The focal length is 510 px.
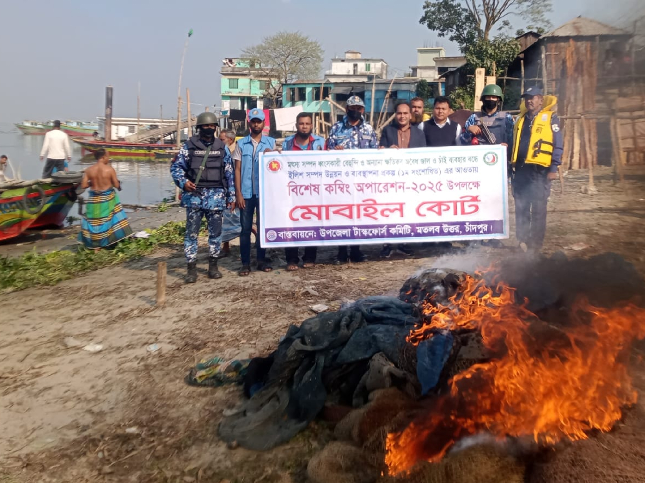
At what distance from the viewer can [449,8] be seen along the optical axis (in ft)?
109

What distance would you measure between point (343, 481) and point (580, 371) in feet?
4.99

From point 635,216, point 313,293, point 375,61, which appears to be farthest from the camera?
point 375,61

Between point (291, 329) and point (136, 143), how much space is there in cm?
3514

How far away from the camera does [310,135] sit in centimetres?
721

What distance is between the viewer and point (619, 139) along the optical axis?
8.57m

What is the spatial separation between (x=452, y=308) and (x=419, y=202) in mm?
3347

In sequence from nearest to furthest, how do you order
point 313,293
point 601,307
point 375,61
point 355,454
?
point 355,454, point 601,307, point 313,293, point 375,61

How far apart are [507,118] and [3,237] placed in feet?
34.0

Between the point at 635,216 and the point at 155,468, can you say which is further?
the point at 635,216

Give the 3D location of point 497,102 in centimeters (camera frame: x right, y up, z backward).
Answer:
(260, 206, -737)

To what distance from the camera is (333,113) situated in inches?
845

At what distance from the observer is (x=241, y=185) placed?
7.05 meters

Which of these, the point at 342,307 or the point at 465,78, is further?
the point at 465,78

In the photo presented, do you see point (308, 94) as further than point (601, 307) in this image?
Yes

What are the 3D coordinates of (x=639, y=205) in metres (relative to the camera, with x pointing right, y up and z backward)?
(5.05, 0.58, -7.74)

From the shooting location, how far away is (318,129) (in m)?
22.4

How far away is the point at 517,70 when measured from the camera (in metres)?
21.7

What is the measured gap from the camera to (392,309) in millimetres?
4187

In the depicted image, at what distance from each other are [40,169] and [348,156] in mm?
29384

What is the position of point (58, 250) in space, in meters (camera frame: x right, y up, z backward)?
(-4.77, -0.17, -9.60)

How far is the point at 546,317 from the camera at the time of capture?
350cm

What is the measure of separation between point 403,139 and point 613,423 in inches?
210
